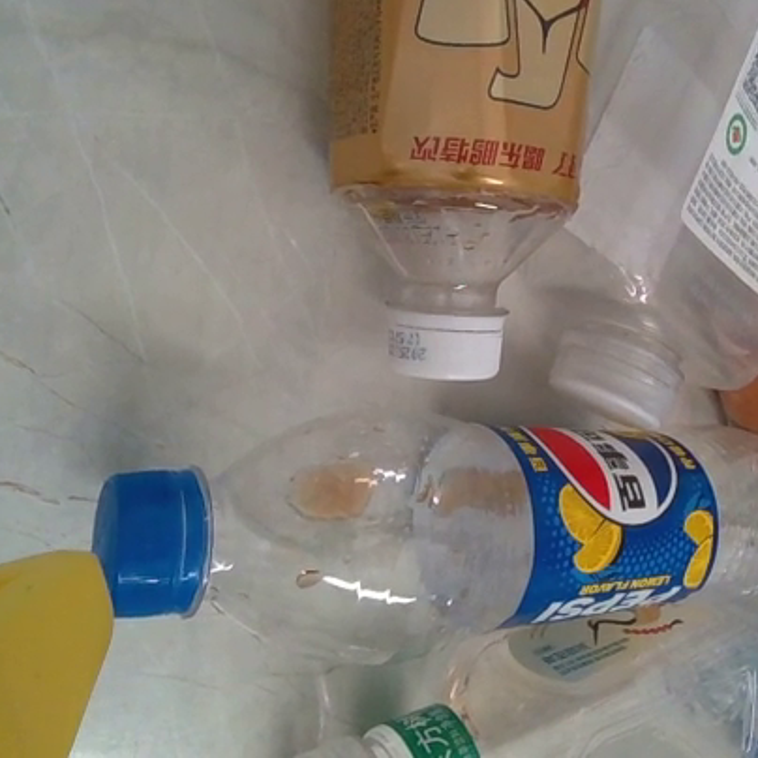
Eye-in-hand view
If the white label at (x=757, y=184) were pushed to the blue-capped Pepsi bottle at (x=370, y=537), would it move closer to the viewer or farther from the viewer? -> Closer
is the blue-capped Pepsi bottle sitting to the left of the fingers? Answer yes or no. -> Yes
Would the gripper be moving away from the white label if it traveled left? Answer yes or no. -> Yes
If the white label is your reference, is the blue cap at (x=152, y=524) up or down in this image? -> Down
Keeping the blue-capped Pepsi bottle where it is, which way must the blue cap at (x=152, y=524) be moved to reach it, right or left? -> Right
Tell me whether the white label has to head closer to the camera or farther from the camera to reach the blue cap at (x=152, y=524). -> Closer
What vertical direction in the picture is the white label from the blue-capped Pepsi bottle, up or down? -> Up
